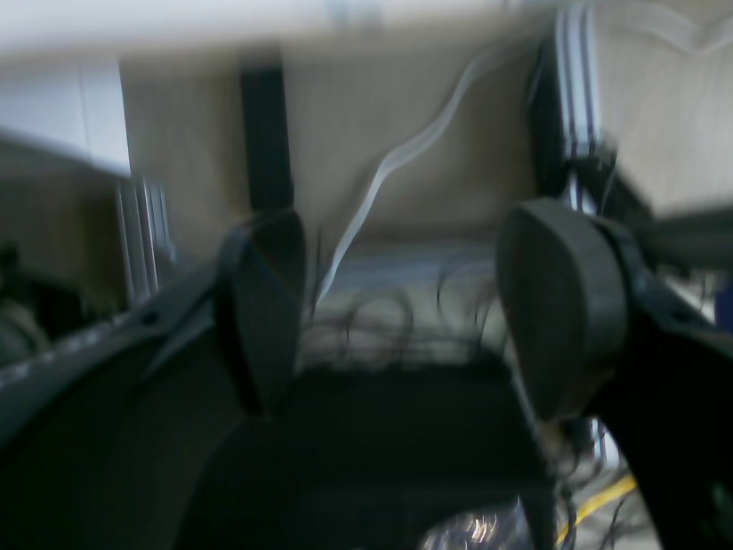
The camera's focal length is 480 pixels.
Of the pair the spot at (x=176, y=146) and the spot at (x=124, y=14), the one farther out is the spot at (x=176, y=146).
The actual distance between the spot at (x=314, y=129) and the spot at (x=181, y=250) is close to 14 in.
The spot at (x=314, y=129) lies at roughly 37 in from the camera.
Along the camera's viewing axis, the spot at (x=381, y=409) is 25 in out.
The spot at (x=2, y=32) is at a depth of 7 in.
